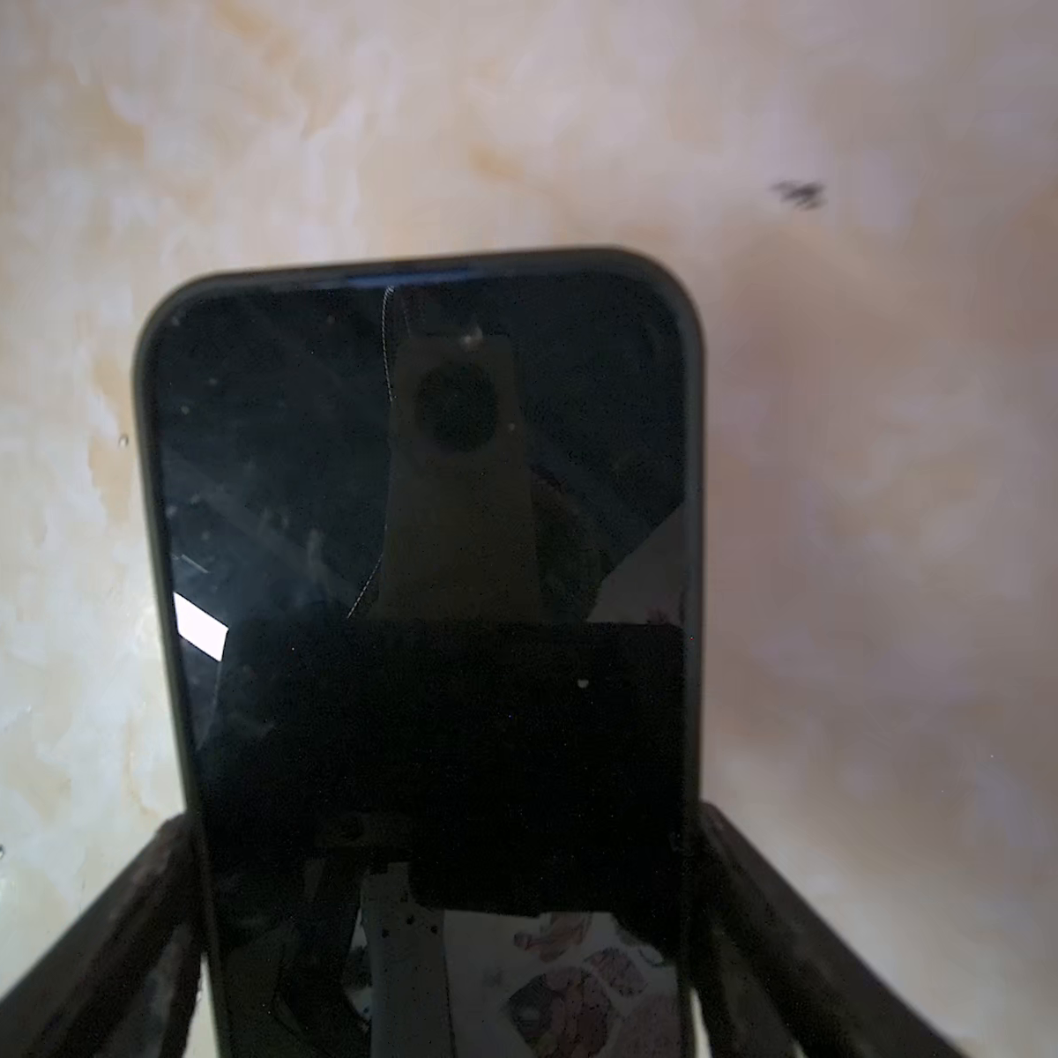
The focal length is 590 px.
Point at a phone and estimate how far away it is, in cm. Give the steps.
Position in the image: (365, 394)
Endpoints: (166, 658), (699, 652)
Size in pixels = sqrt((699 - 166)^2 + (658 - 652)^2) = 533 px
Real size: about 7.4 cm
Depth = focal length * real size / size in pixels = 590 * 7.4 / 533 = 8.2 cm
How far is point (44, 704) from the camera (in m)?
0.184
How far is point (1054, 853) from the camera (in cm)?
13.8
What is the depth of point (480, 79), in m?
0.174
